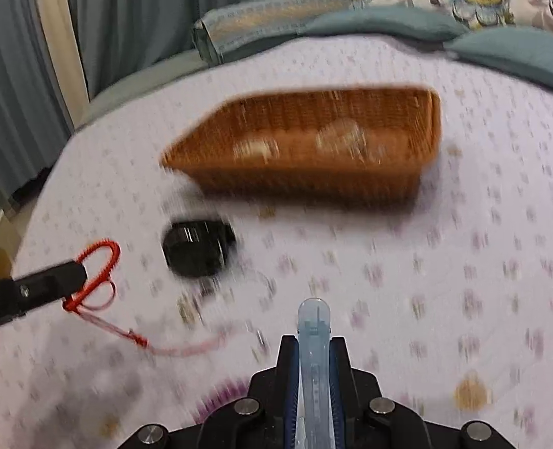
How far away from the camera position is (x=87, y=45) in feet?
5.177

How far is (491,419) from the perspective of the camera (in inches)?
4.38

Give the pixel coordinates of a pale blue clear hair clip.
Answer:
[315, 334]

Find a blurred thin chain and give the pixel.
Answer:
[257,283]

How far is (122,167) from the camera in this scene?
0.490 metres

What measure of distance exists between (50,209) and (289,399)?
574 millimetres

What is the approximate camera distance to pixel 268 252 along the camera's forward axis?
261 mm

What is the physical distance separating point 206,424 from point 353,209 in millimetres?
239

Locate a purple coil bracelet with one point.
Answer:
(221,395)

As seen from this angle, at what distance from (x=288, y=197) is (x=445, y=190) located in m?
0.155

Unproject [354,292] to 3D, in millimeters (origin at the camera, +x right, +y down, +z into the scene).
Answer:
(53, 46, 207)

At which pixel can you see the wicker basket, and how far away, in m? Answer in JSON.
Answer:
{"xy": [315, 180], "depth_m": 0.271}

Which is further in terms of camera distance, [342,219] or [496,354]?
[342,219]

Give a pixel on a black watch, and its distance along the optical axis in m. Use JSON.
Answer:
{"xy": [197, 247], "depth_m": 0.241}

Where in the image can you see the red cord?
(103,277)

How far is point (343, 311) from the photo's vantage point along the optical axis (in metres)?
0.197

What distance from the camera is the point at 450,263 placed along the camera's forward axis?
201 mm

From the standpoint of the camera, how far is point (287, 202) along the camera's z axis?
310 mm

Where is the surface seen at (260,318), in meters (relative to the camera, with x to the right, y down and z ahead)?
(-0.012, 0.065, 0.209)

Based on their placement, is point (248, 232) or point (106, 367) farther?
point (248, 232)

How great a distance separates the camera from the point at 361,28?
0.826m

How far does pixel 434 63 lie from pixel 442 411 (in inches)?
28.81

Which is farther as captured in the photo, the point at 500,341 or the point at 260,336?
the point at 260,336
